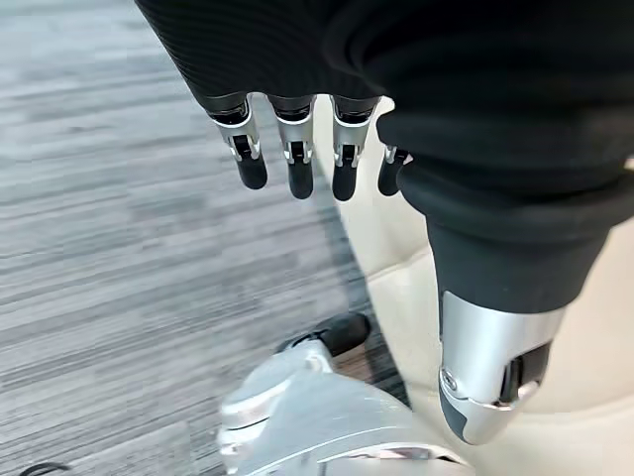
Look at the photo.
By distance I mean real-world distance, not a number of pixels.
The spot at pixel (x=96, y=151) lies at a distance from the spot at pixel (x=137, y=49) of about 26.8 cm.
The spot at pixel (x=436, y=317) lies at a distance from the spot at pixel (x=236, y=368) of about 37.4 cm.
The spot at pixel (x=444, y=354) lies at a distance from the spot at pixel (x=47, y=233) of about 72.9 cm.
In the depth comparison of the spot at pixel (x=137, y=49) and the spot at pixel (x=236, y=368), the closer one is the spot at pixel (x=236, y=368).
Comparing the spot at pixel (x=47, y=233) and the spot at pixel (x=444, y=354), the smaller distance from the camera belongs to the spot at pixel (x=444, y=354).
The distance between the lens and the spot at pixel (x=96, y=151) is 62.4 cm.
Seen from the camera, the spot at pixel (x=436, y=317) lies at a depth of 37.2 cm.
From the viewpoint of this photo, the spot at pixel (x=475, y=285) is 6.6 cm away.
